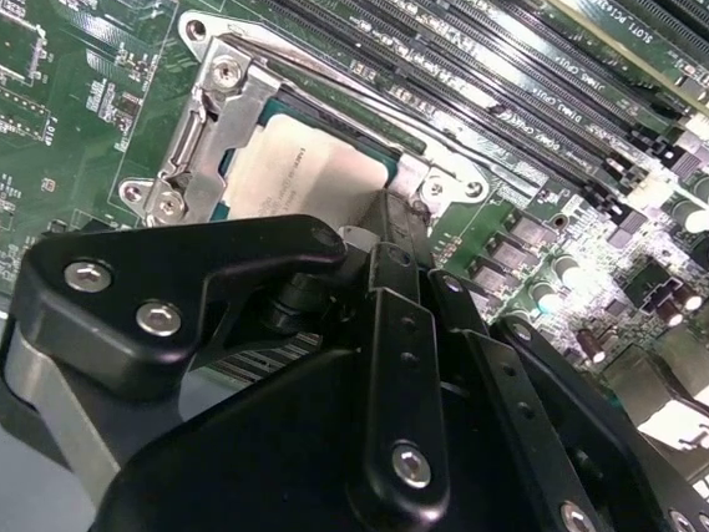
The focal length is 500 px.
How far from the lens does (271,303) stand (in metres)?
0.108

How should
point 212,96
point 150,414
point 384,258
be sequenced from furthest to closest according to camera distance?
point 212,96 > point 384,258 > point 150,414

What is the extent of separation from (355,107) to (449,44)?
0.032m

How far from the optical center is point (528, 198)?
0.161 m

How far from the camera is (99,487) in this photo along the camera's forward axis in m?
0.065

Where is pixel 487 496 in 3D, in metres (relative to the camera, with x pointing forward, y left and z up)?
(0.075, -0.020, -0.035)

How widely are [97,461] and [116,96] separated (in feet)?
0.387

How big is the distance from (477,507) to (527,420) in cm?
1.9

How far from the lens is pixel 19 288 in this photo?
0.069m

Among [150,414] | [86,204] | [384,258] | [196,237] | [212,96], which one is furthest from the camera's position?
[86,204]

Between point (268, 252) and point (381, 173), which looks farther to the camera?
point (381, 173)

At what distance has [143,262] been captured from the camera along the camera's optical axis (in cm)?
8.0

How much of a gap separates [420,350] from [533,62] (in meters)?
0.097

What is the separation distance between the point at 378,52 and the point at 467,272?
8.0 centimetres

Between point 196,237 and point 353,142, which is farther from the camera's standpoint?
point 353,142

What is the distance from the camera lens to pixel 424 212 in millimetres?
162

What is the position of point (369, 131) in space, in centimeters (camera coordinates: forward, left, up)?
(14.7, -0.5, 4.0)

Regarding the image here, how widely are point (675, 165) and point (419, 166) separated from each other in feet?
0.235

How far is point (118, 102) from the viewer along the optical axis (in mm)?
146

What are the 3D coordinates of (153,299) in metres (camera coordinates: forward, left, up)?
(0.074, 0.030, -0.005)

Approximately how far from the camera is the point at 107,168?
6.21 inches

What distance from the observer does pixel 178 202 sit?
15.6 centimetres
